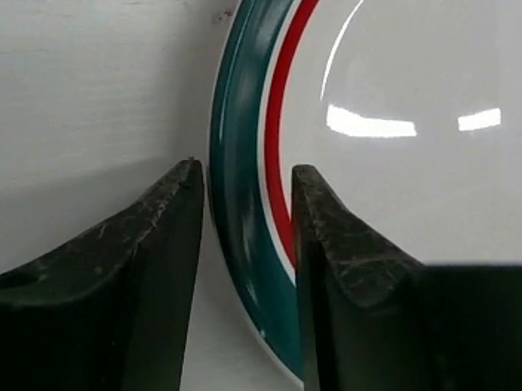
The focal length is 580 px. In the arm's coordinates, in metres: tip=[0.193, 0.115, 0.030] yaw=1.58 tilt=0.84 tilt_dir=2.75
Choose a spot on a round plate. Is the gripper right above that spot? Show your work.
Round plate: at (473, 33)
Spot straight below the gripper: (233, 170)
Gap right in the picture ≈ 0.086 m
Gap up in the picture ≈ 0.036 m
Picture right, in the arm's axes = (cos(yaw), sin(yaw)) = (cos(1.58), sin(1.58)) = (-0.009, 1.000)
Picture up, in the arm's axes = (-sin(yaw), cos(yaw)) = (-1.000, -0.009)
Move = gap right × picture right + gap up × picture up = 0.086 × (-0.009, 1.000) + 0.036 × (-1.000, -0.009) = (-0.037, 0.086) m
Target = tip + move = (0.193, 0.115) + (-0.037, 0.086) = (0.156, 0.201) m
Distance to move = √((-0.037)² + 0.086²) = 0.094 m
Lined up (within 0.02 m)? 0.094 ≥ 0.02, so no
